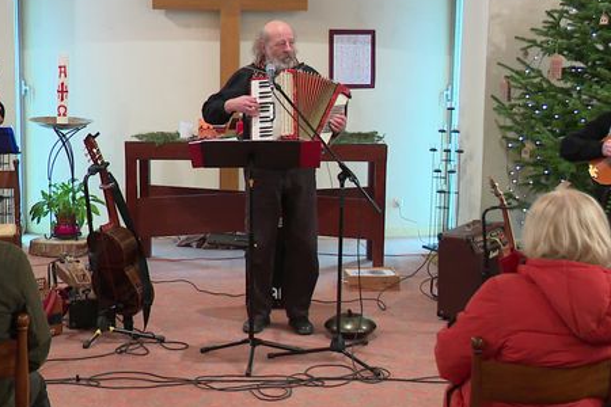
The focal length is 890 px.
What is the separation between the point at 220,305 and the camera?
535 centimetres

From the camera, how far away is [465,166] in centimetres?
719

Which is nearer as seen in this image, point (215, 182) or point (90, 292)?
point (90, 292)

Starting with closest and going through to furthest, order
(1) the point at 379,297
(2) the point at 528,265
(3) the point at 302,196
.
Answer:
(2) the point at 528,265
(3) the point at 302,196
(1) the point at 379,297

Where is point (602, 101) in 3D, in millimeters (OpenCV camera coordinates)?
(1855, -642, 5620)

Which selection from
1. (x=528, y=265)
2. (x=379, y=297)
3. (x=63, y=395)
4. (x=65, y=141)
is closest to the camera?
(x=528, y=265)

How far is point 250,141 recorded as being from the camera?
385 centimetres

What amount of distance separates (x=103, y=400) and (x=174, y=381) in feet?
1.17

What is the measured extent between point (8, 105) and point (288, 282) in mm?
3324

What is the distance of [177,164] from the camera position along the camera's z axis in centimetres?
759

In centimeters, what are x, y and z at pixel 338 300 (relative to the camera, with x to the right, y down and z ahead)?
(16, 46, 422)

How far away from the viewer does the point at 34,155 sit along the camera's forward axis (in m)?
7.52

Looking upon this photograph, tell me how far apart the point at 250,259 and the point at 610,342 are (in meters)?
2.24

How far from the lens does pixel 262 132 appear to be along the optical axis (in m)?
4.19

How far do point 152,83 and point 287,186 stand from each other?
3.26 meters

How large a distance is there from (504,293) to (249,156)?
1892 millimetres

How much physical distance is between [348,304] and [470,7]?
113 inches

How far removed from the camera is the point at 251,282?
4351 millimetres

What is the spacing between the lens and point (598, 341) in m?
2.15

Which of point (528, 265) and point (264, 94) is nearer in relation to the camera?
point (528, 265)

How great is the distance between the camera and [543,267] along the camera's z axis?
7.26 feet

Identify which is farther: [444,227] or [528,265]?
[444,227]

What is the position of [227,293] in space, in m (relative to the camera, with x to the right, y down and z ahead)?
(-0.50, 0.57, 5.66)
